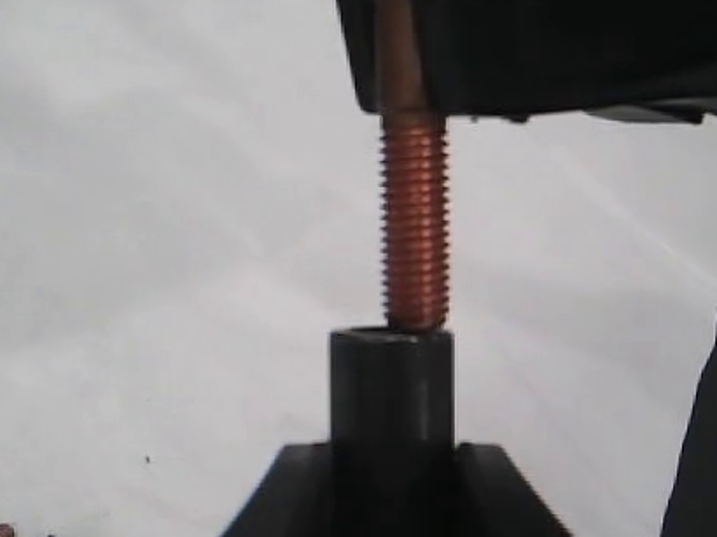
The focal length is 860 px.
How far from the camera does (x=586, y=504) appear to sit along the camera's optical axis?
50.8 centimetres

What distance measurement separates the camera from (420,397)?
11.1 centimetres

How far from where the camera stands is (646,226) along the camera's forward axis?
75.9 centimetres

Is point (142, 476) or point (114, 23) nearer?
point (142, 476)

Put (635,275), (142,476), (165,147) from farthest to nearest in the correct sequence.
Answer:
(635,275) → (165,147) → (142,476)

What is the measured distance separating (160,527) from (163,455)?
35 mm

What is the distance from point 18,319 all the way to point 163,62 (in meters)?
0.25

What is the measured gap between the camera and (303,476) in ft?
0.34

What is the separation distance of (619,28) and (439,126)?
2.6 cm

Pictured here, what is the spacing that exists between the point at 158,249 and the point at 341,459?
38.6 centimetres

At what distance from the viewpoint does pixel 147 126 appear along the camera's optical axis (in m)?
0.54

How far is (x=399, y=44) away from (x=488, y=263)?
514 millimetres

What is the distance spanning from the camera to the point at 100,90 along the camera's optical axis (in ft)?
1.79

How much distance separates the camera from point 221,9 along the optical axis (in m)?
0.67

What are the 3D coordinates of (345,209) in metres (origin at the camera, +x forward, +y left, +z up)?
(0.585, 0.009, 0.040)

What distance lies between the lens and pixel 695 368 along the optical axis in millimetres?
662

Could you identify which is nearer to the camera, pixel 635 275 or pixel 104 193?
pixel 104 193

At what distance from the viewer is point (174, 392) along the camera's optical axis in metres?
0.42

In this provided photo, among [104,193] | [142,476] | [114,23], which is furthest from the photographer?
[114,23]

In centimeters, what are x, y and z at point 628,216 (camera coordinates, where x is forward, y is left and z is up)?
(76.2, -24.0, 4.7)

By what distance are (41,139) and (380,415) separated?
0.43 meters

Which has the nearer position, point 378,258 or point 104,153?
point 104,153

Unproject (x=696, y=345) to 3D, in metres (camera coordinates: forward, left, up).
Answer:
(0.683, -0.269, -0.061)
